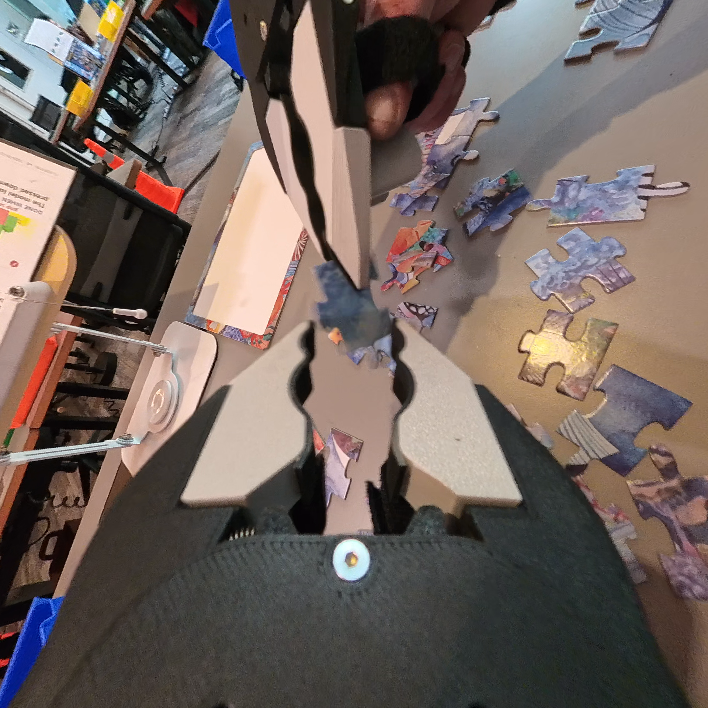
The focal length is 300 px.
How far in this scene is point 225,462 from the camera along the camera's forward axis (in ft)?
0.227

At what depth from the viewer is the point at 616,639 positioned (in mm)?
44

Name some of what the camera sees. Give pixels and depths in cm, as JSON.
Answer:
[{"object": "metal bracket", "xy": [172, 383], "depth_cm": 41.4}]

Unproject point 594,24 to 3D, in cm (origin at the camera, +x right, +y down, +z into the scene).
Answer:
(16.9, -23.1, 20.8)

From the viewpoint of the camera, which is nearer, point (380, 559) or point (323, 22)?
point (380, 559)

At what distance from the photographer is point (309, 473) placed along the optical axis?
0.246 ft

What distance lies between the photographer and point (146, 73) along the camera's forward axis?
4233 mm

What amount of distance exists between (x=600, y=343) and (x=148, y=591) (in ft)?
0.696

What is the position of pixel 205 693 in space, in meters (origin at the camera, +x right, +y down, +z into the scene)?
(-0.019, 0.042, 0.037)

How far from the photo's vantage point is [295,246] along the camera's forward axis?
343mm

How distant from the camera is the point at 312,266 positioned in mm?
321

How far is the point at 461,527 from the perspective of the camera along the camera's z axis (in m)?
0.063

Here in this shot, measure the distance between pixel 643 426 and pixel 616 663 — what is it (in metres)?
0.152

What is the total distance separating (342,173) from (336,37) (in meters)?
0.039

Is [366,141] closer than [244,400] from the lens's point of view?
No

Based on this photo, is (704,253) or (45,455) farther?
(45,455)

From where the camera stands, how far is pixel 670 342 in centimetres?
15.0

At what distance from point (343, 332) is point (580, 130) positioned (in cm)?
21.6
